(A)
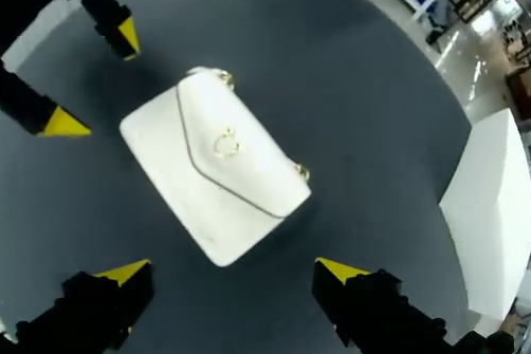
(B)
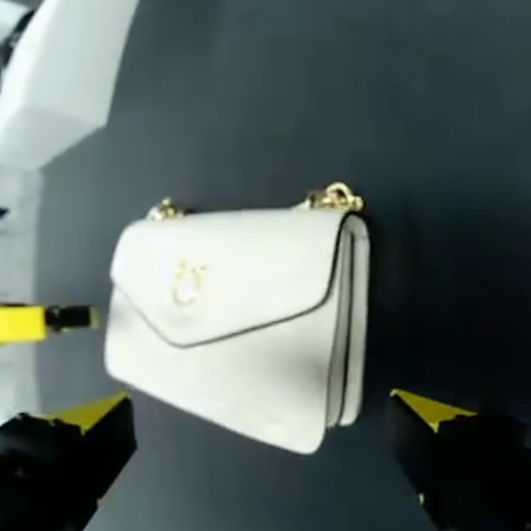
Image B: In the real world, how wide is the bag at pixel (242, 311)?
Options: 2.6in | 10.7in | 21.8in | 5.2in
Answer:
5.2in
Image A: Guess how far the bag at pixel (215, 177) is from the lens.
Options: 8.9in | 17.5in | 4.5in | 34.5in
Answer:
8.9in
